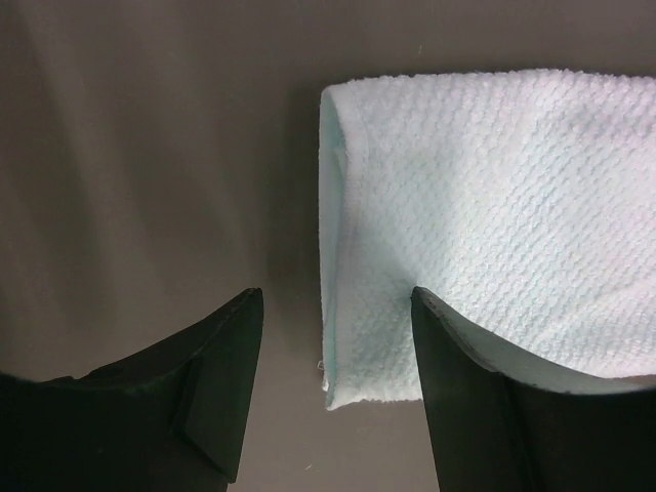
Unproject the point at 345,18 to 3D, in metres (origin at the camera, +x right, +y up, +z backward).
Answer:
(0.004, 0.078, -0.137)

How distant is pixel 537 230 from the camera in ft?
0.503

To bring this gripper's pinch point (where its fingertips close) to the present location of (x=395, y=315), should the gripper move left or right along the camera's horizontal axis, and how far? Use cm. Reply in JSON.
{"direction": "right", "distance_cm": 2.2}

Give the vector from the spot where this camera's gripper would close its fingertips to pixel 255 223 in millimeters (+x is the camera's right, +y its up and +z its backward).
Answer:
(-31, 28, -7)

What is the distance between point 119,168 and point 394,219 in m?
0.100

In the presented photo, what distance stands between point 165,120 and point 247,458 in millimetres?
156

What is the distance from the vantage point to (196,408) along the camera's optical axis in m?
0.082

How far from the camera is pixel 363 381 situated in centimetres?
15.7

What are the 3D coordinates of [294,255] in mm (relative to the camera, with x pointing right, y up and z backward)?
(-16, -4, -162)

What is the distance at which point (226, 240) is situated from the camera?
15.7 cm

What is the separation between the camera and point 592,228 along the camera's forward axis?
15.5 cm

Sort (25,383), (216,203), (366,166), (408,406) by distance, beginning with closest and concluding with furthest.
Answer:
(25,383), (366,166), (216,203), (408,406)

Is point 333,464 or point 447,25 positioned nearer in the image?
point 447,25

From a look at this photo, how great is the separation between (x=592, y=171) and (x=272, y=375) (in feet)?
0.503

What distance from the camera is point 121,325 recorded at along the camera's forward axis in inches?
6.39

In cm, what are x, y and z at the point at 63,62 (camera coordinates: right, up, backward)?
(-8.9, 6.1, -13.0)

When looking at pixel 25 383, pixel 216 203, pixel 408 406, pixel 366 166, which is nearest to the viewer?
pixel 25 383

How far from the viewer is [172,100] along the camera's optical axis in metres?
0.138

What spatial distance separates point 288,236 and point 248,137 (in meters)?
0.040

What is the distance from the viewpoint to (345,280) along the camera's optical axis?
141mm

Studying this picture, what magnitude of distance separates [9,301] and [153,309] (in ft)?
0.174

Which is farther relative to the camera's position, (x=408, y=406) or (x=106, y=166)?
(x=408, y=406)

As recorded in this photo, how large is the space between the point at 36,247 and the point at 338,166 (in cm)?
11.7

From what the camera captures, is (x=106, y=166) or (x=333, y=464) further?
(x=333, y=464)

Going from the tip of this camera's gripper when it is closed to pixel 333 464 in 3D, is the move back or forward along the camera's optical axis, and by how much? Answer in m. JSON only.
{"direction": "forward", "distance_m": 0.052}

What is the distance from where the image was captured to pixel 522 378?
0.227 ft

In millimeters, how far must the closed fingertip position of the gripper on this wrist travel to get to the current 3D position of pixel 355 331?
14
